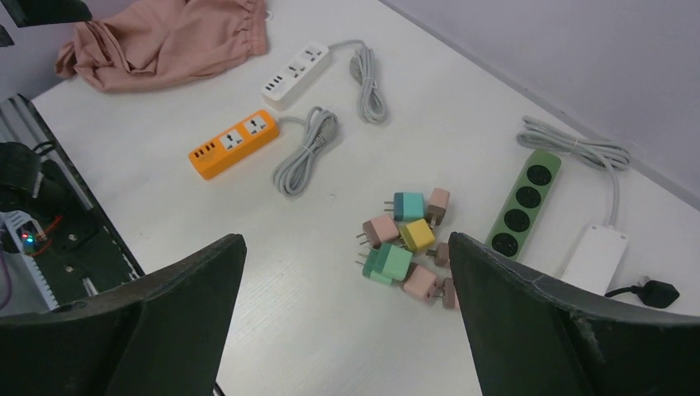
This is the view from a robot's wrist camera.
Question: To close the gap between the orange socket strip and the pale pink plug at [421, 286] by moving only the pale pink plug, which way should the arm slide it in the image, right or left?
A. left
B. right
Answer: A

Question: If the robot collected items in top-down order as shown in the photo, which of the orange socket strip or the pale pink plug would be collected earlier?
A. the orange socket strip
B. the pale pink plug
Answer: A

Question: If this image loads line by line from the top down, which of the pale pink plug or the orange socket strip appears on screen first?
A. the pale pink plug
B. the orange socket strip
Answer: B

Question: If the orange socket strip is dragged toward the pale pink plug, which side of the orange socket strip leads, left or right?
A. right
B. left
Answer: A

